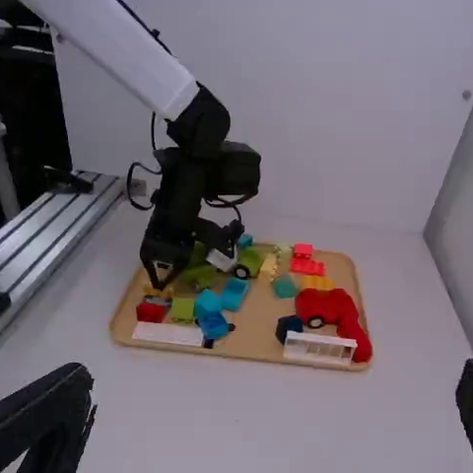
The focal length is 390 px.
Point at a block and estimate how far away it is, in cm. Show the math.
Location: (285, 288)
Opposite edges: (278, 278), (291, 297)
Size in the image = √((291 - 278)² + (297 - 278)²) = 23 px
Actual size ≈ 4.0 cm
Distance = focal length × actual size / size in the image = 390 × 4.0 / 23 = 67.8 cm
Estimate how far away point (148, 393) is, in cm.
47.4
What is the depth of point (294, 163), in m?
0.794
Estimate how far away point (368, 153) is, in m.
0.771
